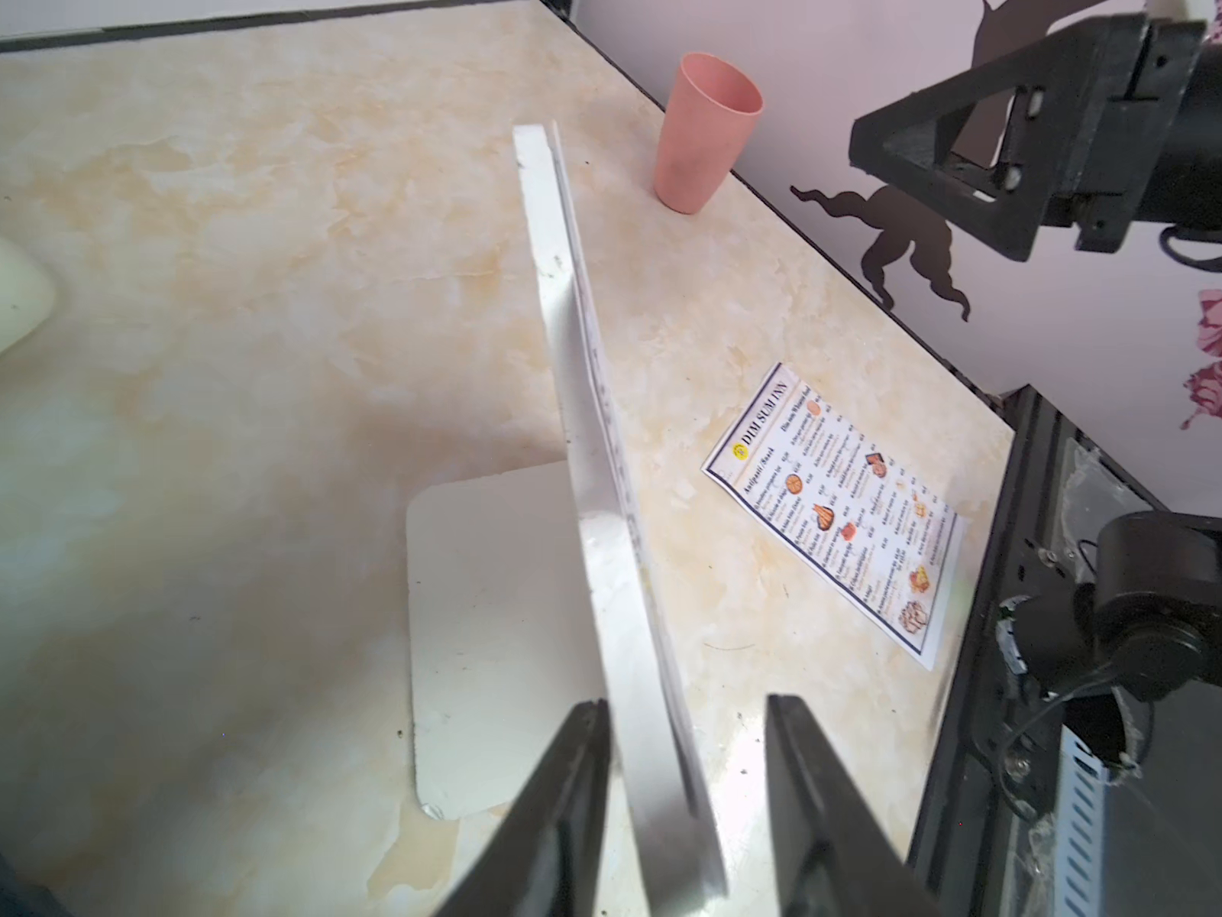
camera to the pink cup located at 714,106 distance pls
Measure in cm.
It's about 40.5 cm away.
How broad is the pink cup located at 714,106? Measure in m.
0.070 m
